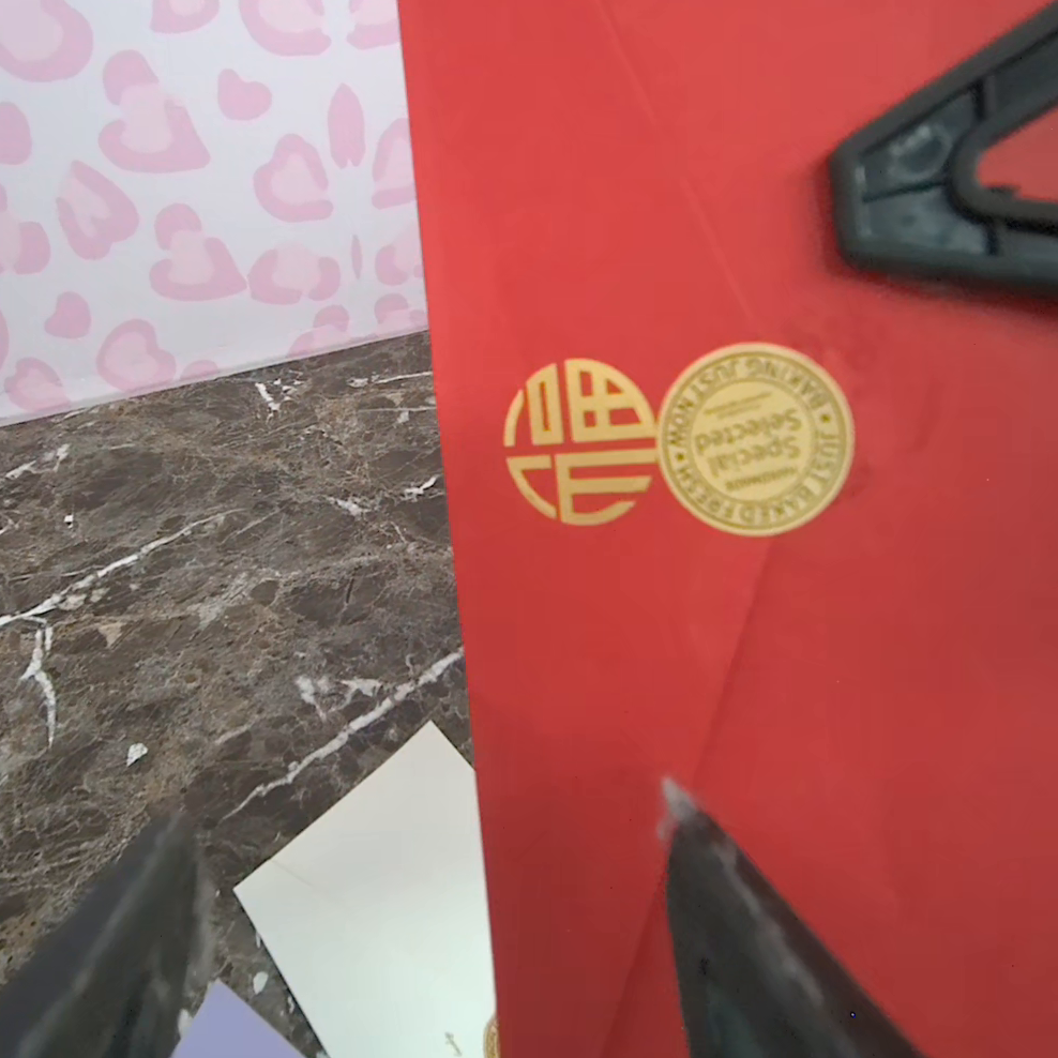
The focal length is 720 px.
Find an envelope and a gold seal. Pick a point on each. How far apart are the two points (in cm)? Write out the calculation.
Envelope: pixel (987, 674), depth ~ 8.9 cm
Gold seal: pixel (752, 424), depth ~ 9.4 cm
Offset across the image ~ 4.0 cm
Depth offset = 9.4 - 8.9 = 0.5 cm
Straight-line distance = sqrt(offset across the image**2 + depth offset**2) = sqrt(4.0**2 + 0.5**2) = 4.0 cm
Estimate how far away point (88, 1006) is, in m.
0.064
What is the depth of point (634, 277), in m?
0.098
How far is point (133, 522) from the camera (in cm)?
45.2
